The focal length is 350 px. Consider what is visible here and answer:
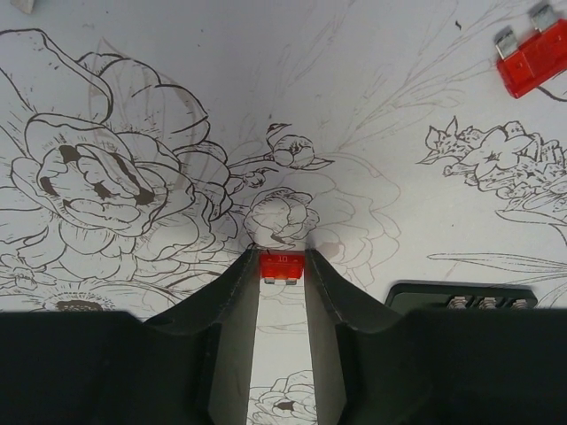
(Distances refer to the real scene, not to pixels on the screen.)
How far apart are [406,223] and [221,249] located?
0.256ft

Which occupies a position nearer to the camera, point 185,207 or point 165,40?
point 165,40

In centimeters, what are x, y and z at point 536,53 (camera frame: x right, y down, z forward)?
(7.2, -4.6, 9.8)

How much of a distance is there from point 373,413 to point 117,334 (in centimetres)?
3.3

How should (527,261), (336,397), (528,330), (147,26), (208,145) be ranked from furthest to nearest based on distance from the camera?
1. (527,261)
2. (208,145)
3. (147,26)
4. (336,397)
5. (528,330)

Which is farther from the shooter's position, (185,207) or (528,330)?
(185,207)

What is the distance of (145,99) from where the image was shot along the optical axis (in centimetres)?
10.9

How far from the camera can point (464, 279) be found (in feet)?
0.529

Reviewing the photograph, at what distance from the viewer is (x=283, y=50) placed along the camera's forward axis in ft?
0.329

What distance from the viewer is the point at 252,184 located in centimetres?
12.9

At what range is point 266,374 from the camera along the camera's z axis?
0.713 ft

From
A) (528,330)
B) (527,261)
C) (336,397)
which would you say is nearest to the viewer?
(528,330)

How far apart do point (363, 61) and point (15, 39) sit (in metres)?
0.101

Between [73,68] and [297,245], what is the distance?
0.101 m

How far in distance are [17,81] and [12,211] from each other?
5.7 cm

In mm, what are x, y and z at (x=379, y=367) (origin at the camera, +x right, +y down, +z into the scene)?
(11, 18, 40)

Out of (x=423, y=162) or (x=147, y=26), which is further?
(x=423, y=162)

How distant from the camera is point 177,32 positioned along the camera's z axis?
97 millimetres

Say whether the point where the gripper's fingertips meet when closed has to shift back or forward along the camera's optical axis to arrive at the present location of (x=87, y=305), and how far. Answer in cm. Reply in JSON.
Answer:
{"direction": "forward", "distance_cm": 2.5}

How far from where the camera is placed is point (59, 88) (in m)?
0.107

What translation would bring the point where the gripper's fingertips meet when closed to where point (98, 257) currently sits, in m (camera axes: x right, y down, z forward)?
(-0.076, 0.001, 0.003)

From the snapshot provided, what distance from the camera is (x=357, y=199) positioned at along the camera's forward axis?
0.133 meters

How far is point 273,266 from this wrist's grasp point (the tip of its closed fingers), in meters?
0.006

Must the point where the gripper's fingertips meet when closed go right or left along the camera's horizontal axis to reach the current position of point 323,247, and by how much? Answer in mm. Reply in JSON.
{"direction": "right", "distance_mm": 23}

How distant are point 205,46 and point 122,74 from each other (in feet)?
0.090

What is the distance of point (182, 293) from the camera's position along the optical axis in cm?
16.9

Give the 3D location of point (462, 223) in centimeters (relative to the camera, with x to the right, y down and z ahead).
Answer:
(7.3, 0.4, 14.0)
